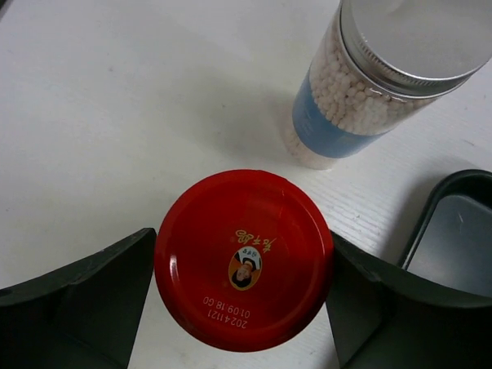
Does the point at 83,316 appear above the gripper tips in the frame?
no
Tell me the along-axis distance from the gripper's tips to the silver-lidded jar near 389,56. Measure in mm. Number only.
26
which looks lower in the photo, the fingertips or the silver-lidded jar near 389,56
the fingertips
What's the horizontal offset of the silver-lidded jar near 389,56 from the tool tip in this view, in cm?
right: 5.5
